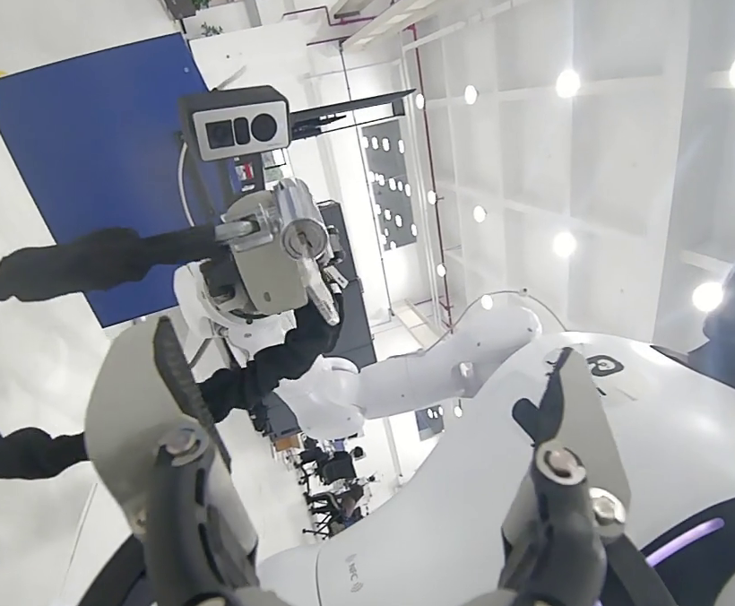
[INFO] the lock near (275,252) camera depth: 20 cm
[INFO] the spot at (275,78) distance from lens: 670 cm
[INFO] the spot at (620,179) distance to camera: 459 cm
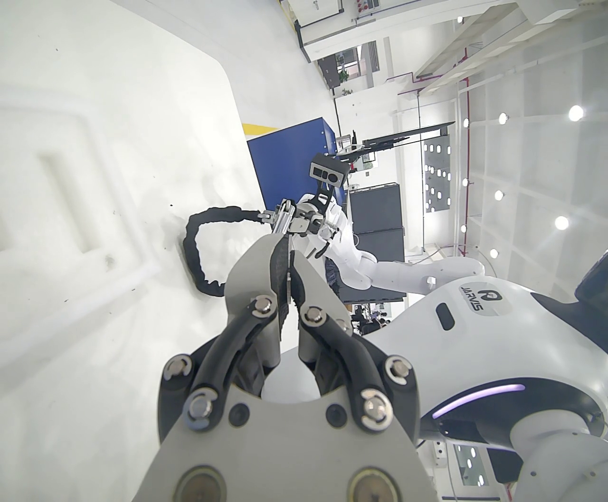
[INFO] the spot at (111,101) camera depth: 29 cm
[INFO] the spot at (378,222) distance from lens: 374 cm
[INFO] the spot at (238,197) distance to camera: 59 cm
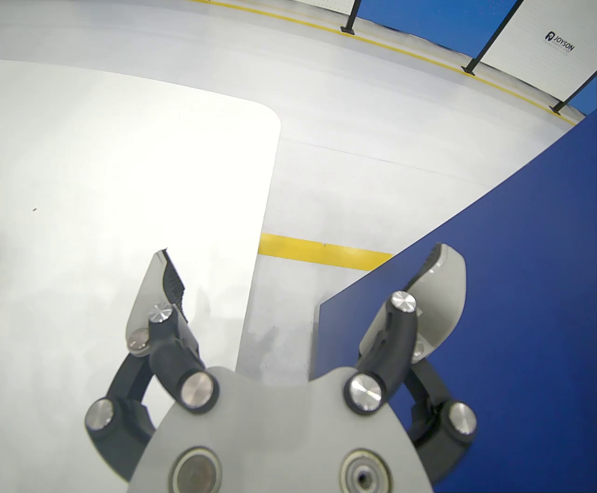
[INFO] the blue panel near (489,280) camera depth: 19 cm
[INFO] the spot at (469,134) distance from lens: 171 cm
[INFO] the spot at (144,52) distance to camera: 150 cm
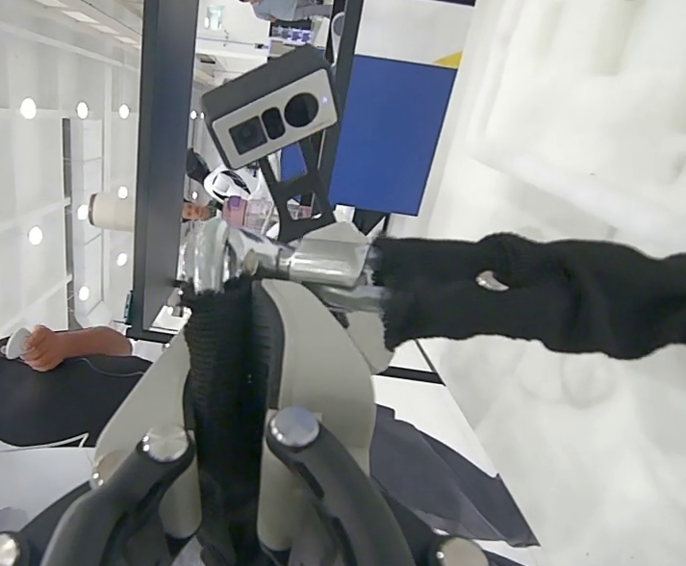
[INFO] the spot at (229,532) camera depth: 10 cm
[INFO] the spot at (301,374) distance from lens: 9 cm
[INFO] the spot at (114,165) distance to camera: 566 cm
